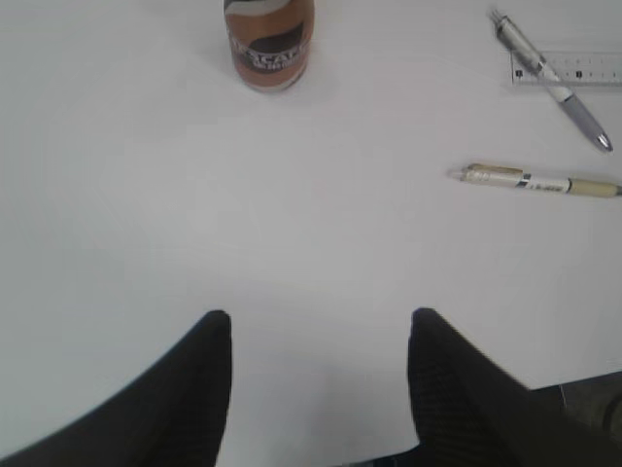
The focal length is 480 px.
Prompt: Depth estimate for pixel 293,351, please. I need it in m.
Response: That's 0.353 metres.

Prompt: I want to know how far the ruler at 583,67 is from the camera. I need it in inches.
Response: Maybe 15.4 inches.

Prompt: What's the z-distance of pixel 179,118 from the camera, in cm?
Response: Pixel 179,118 sits about 36.8 centimetres away.

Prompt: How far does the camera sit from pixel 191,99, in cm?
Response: Looks like 37.0 centimetres.

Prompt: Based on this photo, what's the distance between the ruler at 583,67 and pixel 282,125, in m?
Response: Close to 0.248 metres.

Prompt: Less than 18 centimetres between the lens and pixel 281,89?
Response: nope

